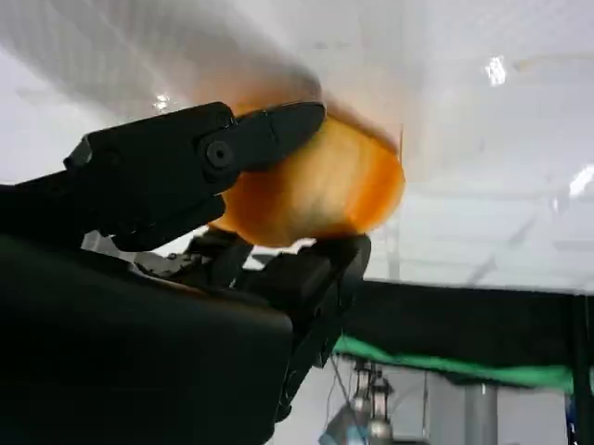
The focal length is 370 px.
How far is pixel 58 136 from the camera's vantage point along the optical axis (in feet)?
0.639

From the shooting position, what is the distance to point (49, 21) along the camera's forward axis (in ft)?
0.374

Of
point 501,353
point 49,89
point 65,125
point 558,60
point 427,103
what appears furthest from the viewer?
point 501,353

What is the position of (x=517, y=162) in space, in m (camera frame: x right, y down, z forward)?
(0.093, -0.027, 0.153)

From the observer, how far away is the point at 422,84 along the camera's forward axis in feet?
0.381

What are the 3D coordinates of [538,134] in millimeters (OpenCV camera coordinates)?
(88, -33, 132)

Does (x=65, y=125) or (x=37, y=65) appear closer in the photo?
(x=37, y=65)

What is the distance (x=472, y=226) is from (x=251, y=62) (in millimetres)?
185

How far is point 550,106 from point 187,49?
11.9cm

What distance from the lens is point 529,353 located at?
66.5 cm

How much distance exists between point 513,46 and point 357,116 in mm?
54

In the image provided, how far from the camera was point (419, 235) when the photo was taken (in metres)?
0.276

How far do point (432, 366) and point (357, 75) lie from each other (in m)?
0.773

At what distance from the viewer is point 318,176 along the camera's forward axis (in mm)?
117

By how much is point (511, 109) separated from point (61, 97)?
178mm

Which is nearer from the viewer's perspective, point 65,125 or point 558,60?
point 558,60

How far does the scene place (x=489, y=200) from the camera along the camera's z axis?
19.5cm

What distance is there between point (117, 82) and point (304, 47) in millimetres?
78

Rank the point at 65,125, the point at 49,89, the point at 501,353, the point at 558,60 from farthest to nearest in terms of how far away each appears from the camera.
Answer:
the point at 501,353, the point at 65,125, the point at 49,89, the point at 558,60

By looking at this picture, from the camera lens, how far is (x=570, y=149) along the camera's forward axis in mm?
138

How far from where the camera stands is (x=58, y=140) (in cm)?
20.0

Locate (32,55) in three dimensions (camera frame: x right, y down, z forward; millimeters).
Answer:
(-97, -63, 131)
